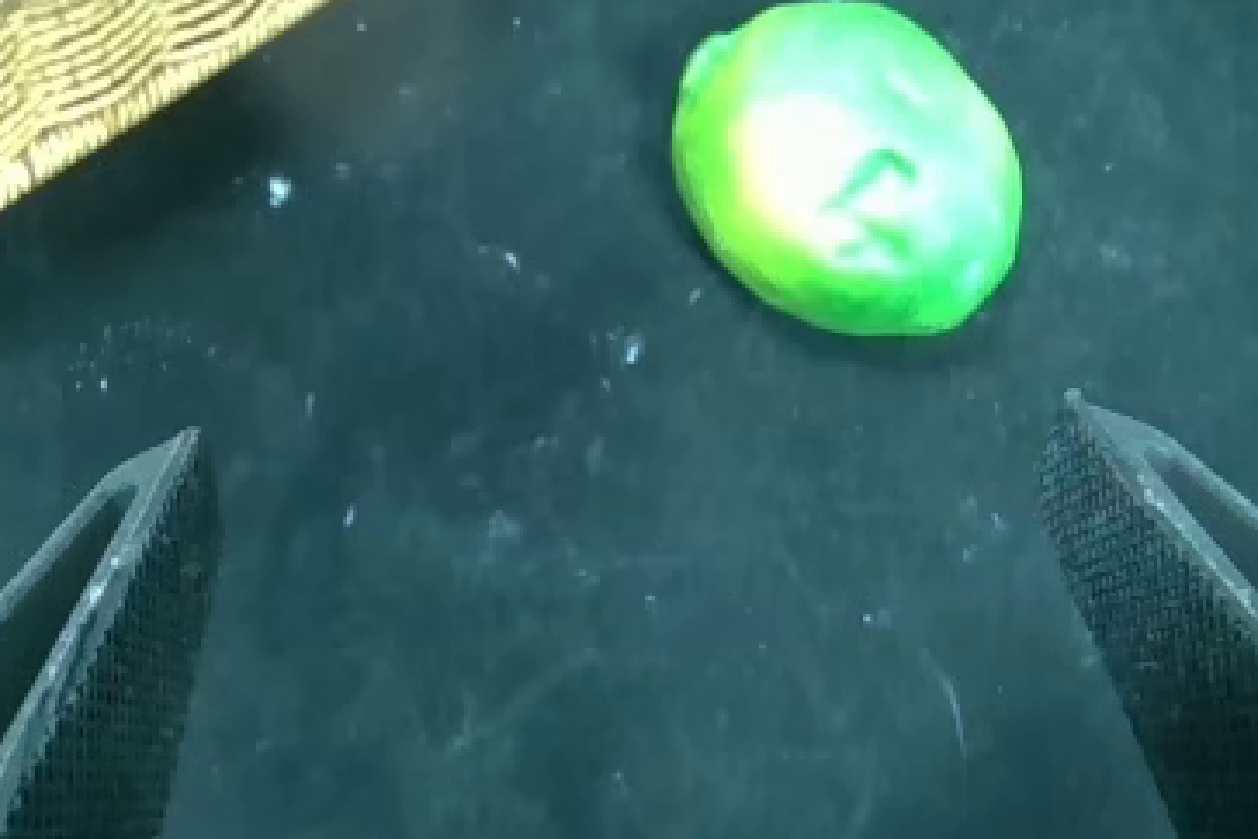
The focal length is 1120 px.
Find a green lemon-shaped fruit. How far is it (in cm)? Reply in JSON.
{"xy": [847, 168], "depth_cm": 23.0}
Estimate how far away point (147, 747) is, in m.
0.102
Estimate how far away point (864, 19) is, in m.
0.236
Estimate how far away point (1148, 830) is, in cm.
27.0
